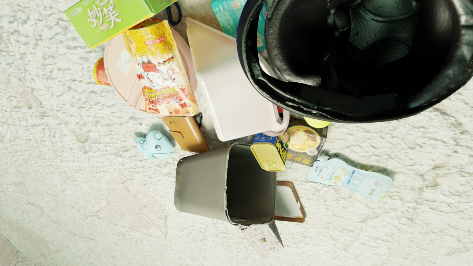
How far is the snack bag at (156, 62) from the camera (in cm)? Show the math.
Edge pixels: (144, 20), (176, 116)
Actual size: about 20.7 cm
Apparent size = sqrt((176 - 144)^2 + (116 - 20)^2) = 101 px
Focal length: about 340 px
Depth = focal length * actual size / apparent size = 340 * 20.7 / 101 = 69.7 cm
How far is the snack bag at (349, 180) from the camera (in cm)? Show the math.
Edge pixels: (310, 167), (387, 191)
Actual size: about 20.4 cm
Apparent size = sqrt((387 - 310)^2 + (191 - 167)^2) = 81 px
Depth = focal length * actual size / apparent size = 340 * 20.4 / 81 = 85.6 cm
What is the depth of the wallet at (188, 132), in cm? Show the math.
Edge pixels: (161, 116), (210, 150)
Actual size: about 16.1 cm
Apparent size = sqrt((210 - 161)^2 + (150 - 116)^2) = 60 px
Depth = focal length * actual size / apparent size = 340 * 16.1 / 60 = 91.2 cm
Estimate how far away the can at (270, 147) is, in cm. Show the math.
Edge pixels: (284, 129), (284, 169)
Actual size: about 8.9 cm
Apparent size = 169 - 129 = 40 px
Depth = focal length * actual size / apparent size = 340 * 8.9 / 40 = 75.7 cm
